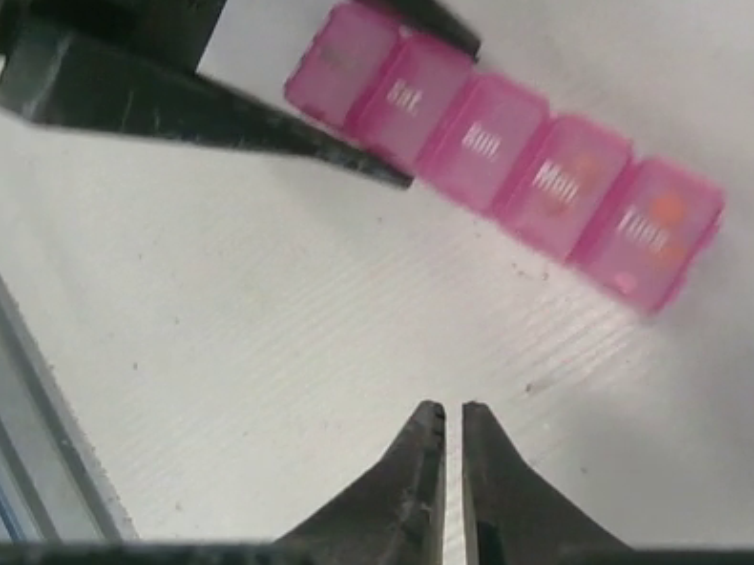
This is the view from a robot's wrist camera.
How far should the end effector advance along its axis to be level with the pink pill-box strip at (562, 182)?
Answer: 0.088 metres
How much left-right adjustment before the fingers are lined up with the pink pill-box strip at (562, 182)?
Answer: right 0.030 metres
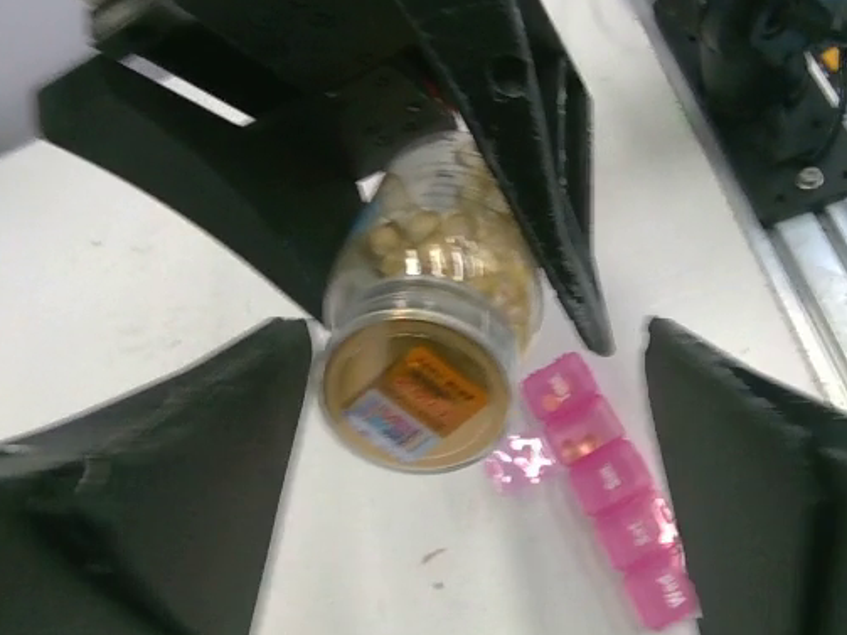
How far should the end effector advance along its axis to be level with the pink pill-box strip at (617, 494)?
Answer: 0.042 metres
How much left-right adjustment before the fingers are lined up with the pink pill-box strip at (617, 494)?
Answer: right 0.073 metres
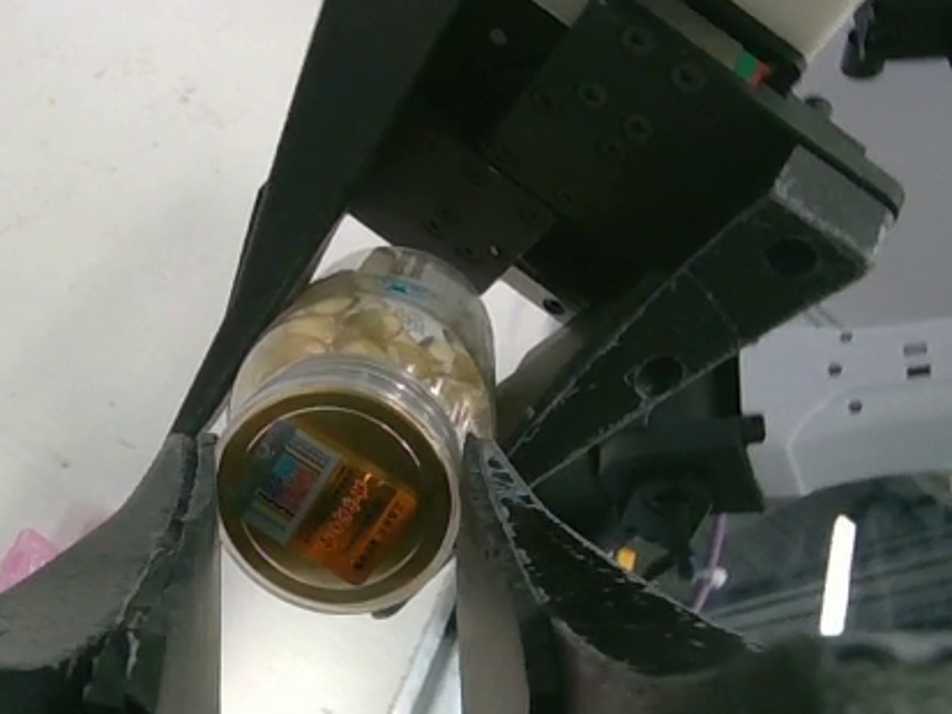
How much left-right adjustment before the fingers are lined up with the bottle at (358, 397)?
Answer: right 0.001 metres
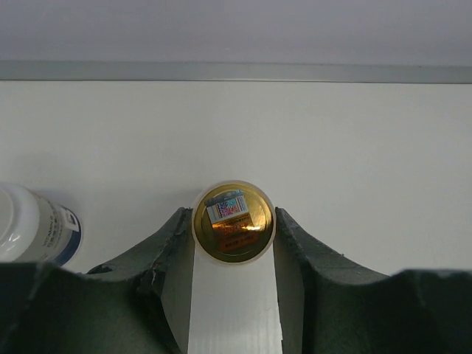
How much left-right adjustment before the fingers are lined up with the bottle at (40, 230)?
Answer: left 0.111 metres
